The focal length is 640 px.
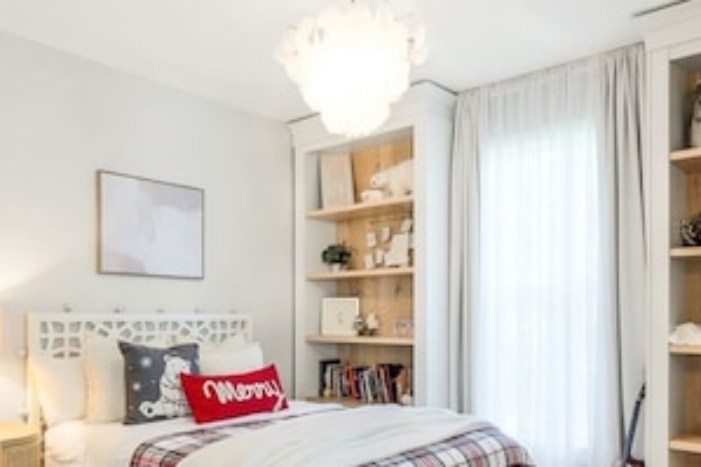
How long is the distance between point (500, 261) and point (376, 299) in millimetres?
1079

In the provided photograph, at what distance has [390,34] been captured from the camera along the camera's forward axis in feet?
7.96

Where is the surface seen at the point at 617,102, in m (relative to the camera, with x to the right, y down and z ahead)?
(1.46, -0.68, 3.79)

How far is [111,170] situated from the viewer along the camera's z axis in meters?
3.85

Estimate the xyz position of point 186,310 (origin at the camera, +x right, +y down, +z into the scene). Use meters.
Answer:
(-1.09, 0.53, 4.15)

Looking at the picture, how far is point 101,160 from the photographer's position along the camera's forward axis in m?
3.81

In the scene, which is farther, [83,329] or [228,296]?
[228,296]

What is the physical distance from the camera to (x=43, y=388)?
3.18m

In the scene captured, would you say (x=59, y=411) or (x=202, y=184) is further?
(x=202, y=184)

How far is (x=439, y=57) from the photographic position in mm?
3942

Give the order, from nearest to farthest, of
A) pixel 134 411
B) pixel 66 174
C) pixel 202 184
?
1. pixel 134 411
2. pixel 66 174
3. pixel 202 184

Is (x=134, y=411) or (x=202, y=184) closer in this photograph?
(x=134, y=411)

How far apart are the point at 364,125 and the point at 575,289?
196 cm

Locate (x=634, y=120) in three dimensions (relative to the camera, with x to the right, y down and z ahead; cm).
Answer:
(153, -57, 372)

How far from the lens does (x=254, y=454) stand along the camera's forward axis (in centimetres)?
224

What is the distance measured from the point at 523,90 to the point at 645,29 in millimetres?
856

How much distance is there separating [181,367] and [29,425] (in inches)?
31.5

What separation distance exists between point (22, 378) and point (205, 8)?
212 centimetres

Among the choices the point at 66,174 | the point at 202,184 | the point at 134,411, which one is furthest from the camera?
the point at 202,184

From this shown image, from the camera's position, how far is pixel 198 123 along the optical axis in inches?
173

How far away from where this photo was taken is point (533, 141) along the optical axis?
413 centimetres

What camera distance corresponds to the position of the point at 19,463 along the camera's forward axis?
266 centimetres

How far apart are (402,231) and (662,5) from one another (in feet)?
6.57
